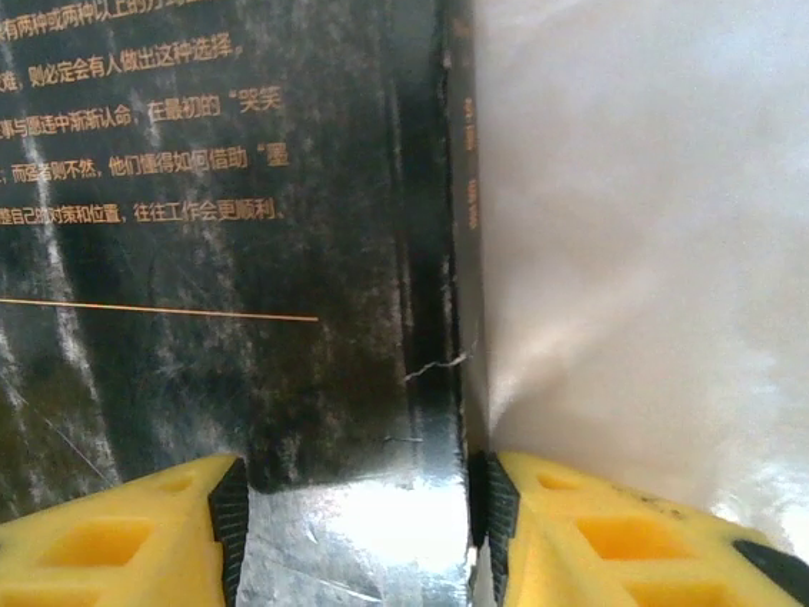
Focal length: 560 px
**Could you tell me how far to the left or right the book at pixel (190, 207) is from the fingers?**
2.9 centimetres left

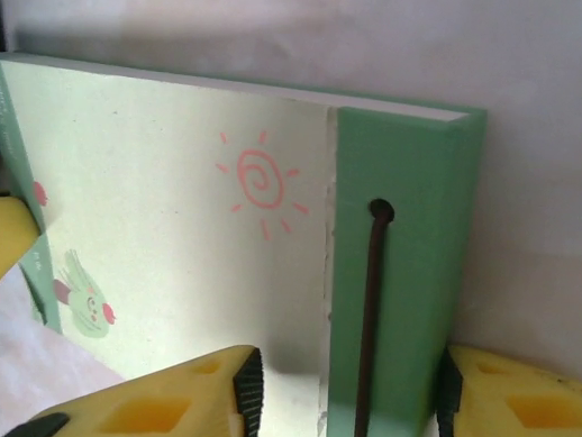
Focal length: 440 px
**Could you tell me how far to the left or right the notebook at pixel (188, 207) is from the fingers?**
3.5 centimetres left

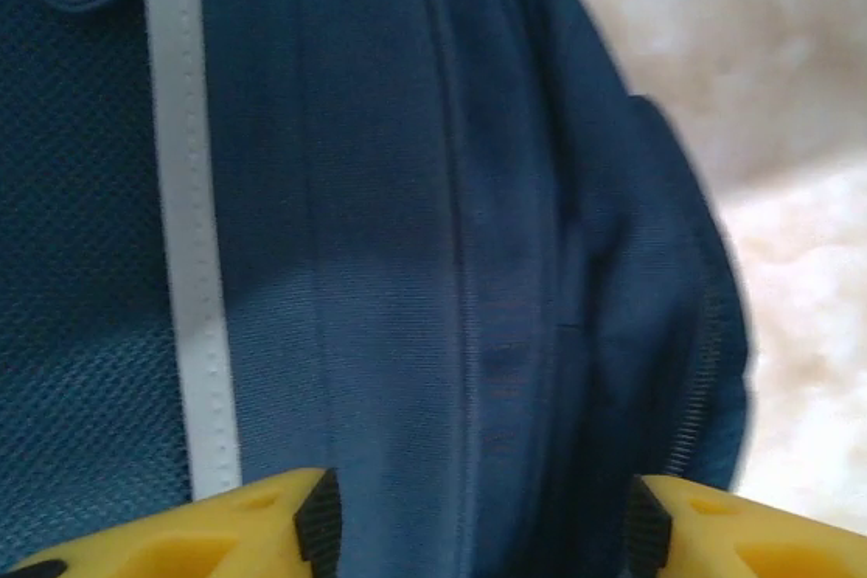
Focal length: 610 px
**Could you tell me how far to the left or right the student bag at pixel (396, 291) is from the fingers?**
2.2 centimetres left

